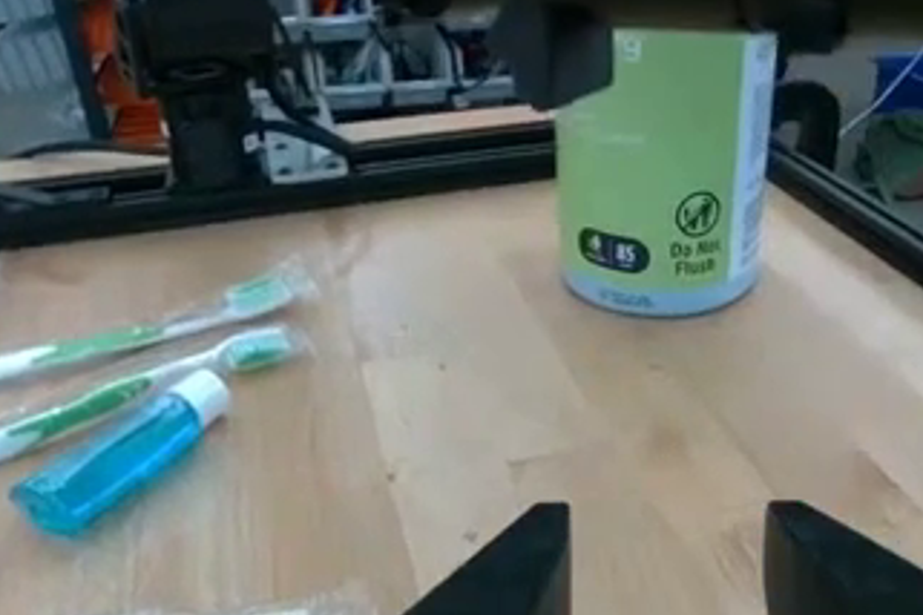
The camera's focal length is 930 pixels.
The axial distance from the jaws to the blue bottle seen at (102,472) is twenty-two centimetres.
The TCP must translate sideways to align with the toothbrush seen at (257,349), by sixteen centimetres to the left.
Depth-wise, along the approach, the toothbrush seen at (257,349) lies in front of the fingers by thirty-two centimetres.
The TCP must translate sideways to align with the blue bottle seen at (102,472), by nineteen centimetres to the left.
